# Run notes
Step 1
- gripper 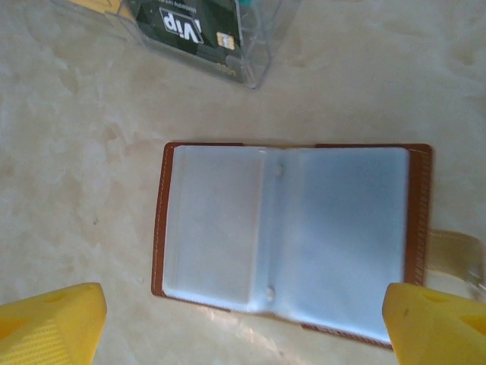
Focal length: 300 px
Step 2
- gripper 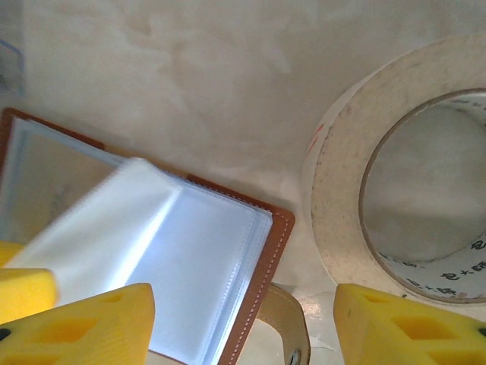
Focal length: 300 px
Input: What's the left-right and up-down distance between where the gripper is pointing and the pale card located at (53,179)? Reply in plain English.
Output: The move is 9.6 cm to the left and 1.0 cm up.
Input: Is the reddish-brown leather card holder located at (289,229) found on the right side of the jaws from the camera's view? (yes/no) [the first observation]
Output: Yes.
